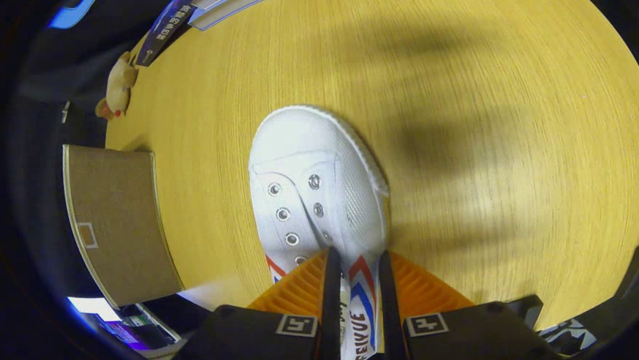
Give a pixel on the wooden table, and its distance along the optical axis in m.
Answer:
[473,70], 0.128 m

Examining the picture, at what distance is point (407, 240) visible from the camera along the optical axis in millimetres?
160

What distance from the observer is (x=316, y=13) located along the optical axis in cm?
18.4

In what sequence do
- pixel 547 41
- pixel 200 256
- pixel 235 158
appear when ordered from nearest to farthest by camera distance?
pixel 547 41
pixel 235 158
pixel 200 256

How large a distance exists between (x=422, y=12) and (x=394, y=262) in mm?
219

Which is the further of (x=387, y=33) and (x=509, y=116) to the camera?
(x=387, y=33)

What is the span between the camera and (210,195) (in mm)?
255

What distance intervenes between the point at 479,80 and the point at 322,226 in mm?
157

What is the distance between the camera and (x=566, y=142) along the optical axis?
9.7 cm

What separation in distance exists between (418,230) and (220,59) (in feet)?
0.990

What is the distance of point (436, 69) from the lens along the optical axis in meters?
0.141

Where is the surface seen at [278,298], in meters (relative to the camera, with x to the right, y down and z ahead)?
(-0.021, 0.061, 0.095)

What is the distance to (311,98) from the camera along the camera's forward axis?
0.619 ft

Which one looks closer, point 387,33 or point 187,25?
point 387,33

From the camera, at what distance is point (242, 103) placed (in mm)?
225

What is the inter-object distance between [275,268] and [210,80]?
252 millimetres

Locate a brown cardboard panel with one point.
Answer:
(118, 224)

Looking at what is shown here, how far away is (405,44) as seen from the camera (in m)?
0.149

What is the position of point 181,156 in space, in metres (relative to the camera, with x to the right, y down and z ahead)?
(-0.187, -0.030, 0.283)
